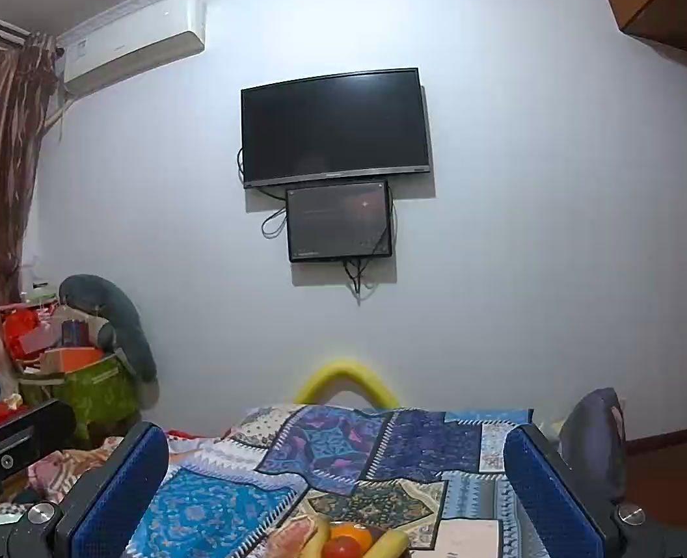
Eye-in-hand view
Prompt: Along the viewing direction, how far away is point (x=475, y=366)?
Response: 1.519 metres

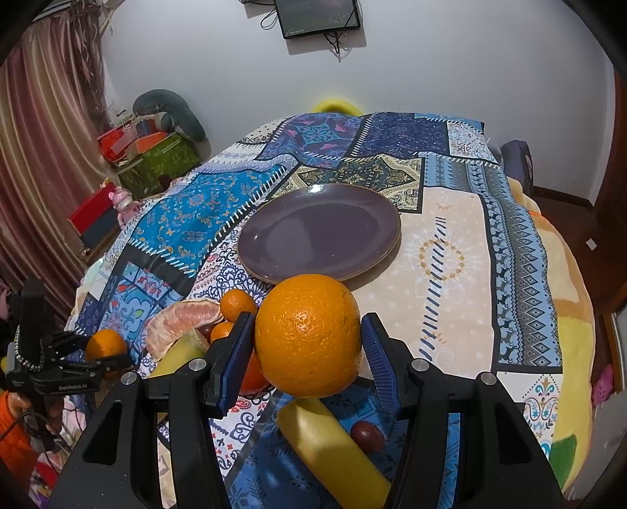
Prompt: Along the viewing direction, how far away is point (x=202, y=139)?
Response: 1.411 metres

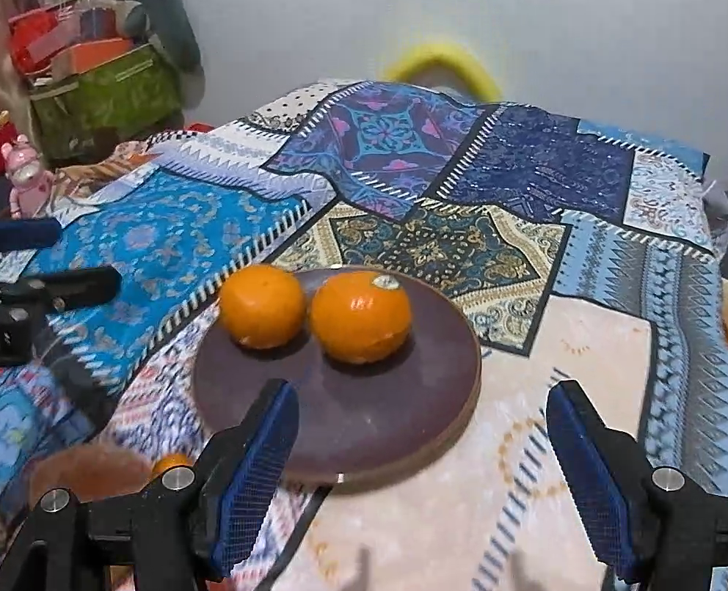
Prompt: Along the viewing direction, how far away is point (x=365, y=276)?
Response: 0.299 metres

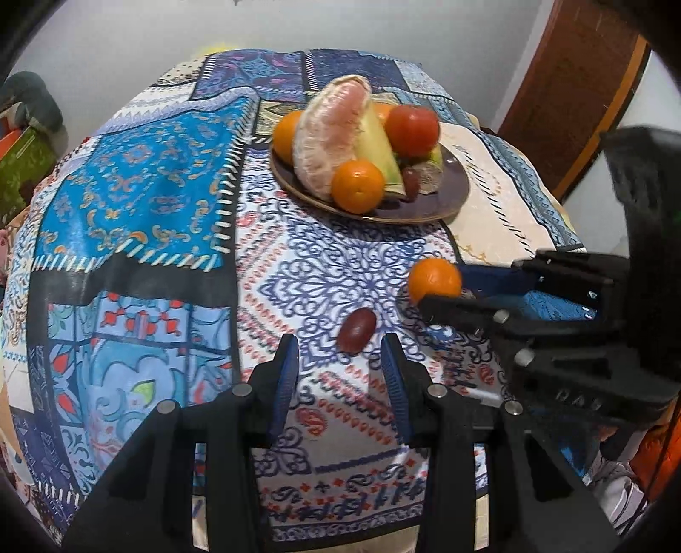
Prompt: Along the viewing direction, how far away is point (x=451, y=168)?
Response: 0.241 metres

